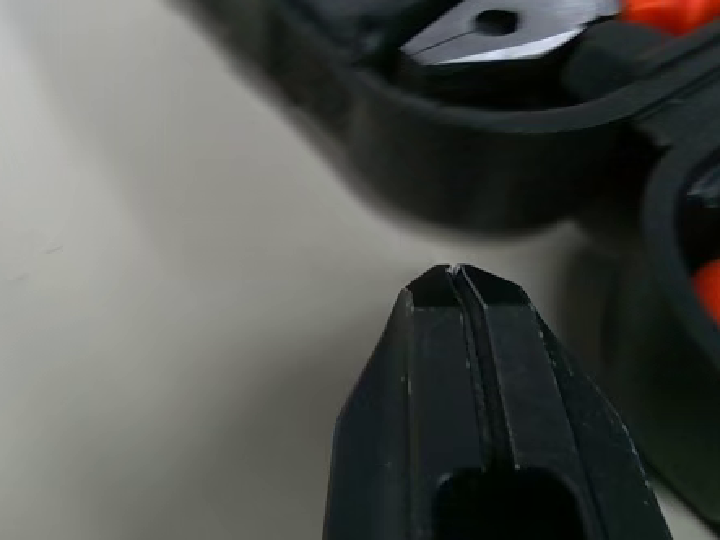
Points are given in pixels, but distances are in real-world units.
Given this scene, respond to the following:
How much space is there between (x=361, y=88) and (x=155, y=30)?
0.065 m

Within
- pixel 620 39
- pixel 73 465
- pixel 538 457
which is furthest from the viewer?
pixel 620 39

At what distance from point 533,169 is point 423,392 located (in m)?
0.045

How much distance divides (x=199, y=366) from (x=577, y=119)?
0.214 ft

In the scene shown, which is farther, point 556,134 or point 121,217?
point 121,217

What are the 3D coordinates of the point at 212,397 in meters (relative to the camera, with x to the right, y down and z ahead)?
(-0.020, 0.017, 0.090)

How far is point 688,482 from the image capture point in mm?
78

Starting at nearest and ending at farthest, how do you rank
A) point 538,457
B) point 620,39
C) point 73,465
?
point 538,457 < point 73,465 < point 620,39

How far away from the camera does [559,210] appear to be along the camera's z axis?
10.6cm

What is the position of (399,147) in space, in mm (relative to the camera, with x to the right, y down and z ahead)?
(6, -19, 97)

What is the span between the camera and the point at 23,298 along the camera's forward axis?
10.2cm

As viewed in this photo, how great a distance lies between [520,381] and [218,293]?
54 mm

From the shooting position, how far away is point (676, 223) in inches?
3.24

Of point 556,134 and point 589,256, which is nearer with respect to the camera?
point 556,134

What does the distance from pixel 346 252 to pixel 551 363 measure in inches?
1.88

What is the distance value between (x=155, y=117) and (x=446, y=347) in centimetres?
8.0

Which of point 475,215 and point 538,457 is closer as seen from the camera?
point 538,457

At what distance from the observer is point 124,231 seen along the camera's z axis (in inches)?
4.30

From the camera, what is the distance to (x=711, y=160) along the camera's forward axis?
0.088 m

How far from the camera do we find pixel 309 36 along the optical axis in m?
0.106

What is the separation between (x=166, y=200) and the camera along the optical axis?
0.113m

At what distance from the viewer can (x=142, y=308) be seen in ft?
0.331

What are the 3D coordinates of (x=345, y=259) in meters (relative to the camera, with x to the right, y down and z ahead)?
(-0.002, -0.002, 0.108)
